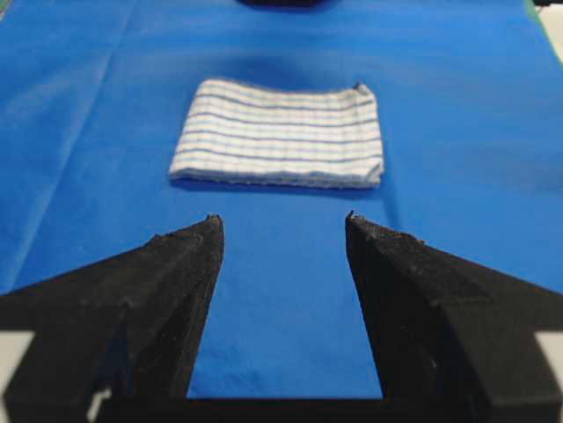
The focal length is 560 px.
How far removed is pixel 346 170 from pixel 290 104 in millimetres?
116

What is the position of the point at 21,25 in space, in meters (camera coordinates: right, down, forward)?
(-0.306, -0.222, 0.681)

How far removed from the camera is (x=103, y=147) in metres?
0.52

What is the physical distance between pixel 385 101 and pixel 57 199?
33.1 cm

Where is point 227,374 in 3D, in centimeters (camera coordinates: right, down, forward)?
(-2.8, 10.6, 35.6)

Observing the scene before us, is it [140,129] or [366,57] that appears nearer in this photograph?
[140,129]

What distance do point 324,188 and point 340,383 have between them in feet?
0.60

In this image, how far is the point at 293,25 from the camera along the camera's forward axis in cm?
68.9

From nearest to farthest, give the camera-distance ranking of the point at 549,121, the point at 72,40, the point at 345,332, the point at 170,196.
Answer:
the point at 345,332 → the point at 170,196 → the point at 549,121 → the point at 72,40

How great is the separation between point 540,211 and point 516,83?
19.9cm

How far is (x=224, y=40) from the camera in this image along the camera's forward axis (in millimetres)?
659

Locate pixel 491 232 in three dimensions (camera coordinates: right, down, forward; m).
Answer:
(0.175, 0.019, 0.447)

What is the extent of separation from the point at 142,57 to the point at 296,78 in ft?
0.58

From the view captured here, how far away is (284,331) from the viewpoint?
1.245 ft

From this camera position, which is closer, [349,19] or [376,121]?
[376,121]

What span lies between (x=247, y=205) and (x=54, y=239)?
0.15 m

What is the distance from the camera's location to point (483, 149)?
0.52 meters

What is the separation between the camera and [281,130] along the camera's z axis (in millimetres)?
527

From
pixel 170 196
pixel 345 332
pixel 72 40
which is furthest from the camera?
pixel 72 40

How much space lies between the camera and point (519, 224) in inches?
17.85

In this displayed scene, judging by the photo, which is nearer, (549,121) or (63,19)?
(549,121)

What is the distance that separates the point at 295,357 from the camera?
14.40 inches

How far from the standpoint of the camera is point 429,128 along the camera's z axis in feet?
1.78
